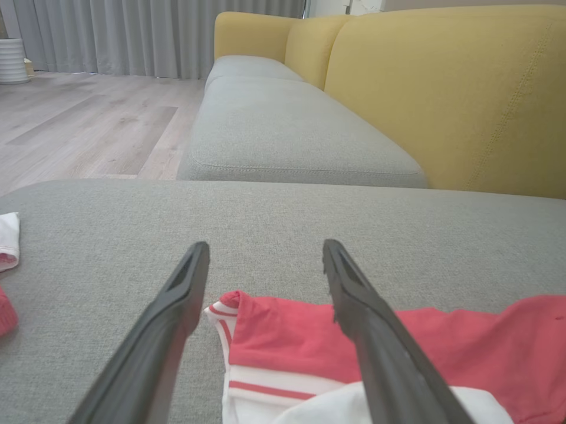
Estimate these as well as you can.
What's the depth of the pale wooden floor @ column 35, row 129 in this frame? Give it in meters.
1.52 meters

I need to know which of pixel column 64, row 86 and pixel column 333, row 87 is farther from the camera.
pixel column 64, row 86

ok so pixel column 7, row 96 and pixel column 143, row 298, which one is further away from the camera in this shot
pixel column 7, row 96

Tell which is farther away: pixel column 181, row 94 or pixel column 343, row 353.
pixel column 181, row 94

For this image, determine the depth of pixel column 235, row 186. Give it in meters.
0.42 meters

How far is the pale wooden floor @ column 35, row 129 located from pixel column 181, row 94? Give it in meters.
1.35 meters

Distance between pixel column 7, row 96 and pixel column 235, row 186 please
Give it in meters.
2.76 meters

